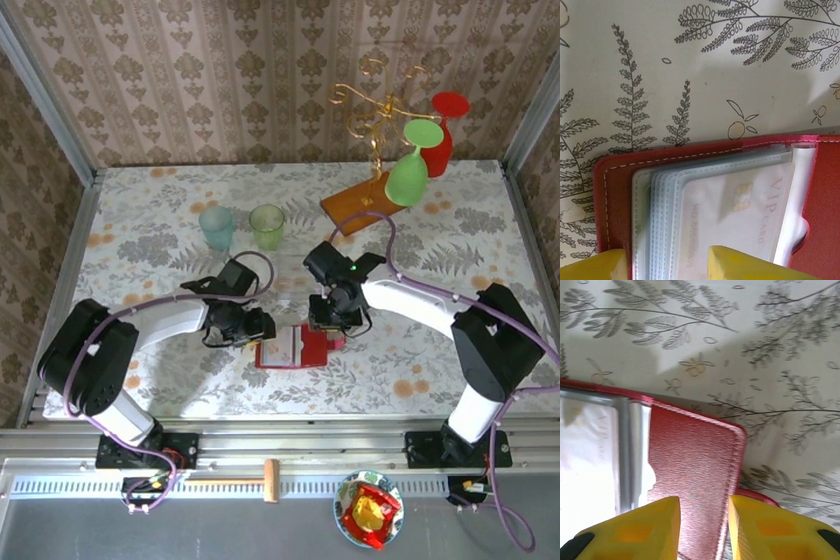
I'm teleoperating. How do I nudge the gripper in its own frame to get to the white credit card at (735, 211)?

2.6 cm to the right, 1.2 cm up, 1.3 cm forward.

